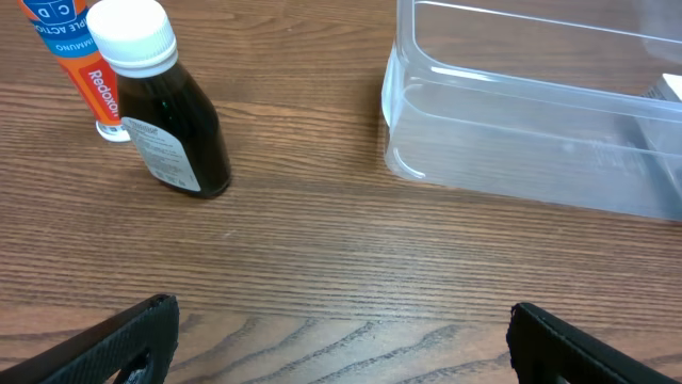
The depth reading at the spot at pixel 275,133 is 257 mm.
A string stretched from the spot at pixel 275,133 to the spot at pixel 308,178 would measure 47 mm.
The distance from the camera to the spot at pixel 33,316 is 174 mm.
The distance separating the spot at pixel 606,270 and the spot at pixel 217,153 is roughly 254 mm.
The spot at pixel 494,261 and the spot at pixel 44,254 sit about 265 mm from each other.
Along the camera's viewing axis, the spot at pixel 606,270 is 222 mm out.
